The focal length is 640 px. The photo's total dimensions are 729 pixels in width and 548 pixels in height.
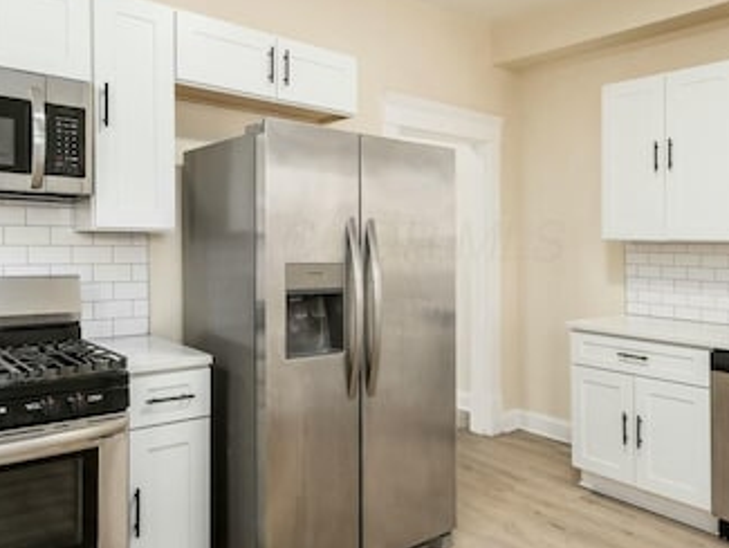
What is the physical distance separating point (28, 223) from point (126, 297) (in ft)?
1.62

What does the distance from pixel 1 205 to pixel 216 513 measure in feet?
4.93

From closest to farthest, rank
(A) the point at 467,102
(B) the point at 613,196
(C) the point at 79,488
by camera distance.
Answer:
(C) the point at 79,488, (B) the point at 613,196, (A) the point at 467,102

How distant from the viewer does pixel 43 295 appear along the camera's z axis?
2620 millimetres

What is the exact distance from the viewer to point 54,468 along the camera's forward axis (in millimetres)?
2147

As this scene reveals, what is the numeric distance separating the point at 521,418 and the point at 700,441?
185 centimetres

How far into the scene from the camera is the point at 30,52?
2390 millimetres

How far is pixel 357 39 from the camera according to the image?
3.76m

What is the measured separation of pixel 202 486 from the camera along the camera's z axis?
2594 millimetres

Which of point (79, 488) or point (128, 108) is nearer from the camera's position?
point (79, 488)

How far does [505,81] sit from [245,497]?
344 cm

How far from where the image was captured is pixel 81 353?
2.39 metres

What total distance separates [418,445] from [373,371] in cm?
44

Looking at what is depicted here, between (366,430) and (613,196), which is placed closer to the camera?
(366,430)

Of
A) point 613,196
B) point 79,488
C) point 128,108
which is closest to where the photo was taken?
point 79,488

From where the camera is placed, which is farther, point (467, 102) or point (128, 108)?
point (467, 102)

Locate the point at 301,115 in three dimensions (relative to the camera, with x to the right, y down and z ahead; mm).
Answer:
(-318, -839, 3373)

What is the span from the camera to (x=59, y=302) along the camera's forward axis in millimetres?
2651

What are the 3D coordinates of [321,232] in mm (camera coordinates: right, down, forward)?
(-157, -168, 2532)

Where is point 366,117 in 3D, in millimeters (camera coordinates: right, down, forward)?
(26, -950, 3840)

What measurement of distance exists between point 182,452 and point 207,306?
0.60 meters

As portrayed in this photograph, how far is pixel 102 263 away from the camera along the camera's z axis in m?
2.88

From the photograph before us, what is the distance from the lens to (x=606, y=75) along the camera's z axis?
4.08 m
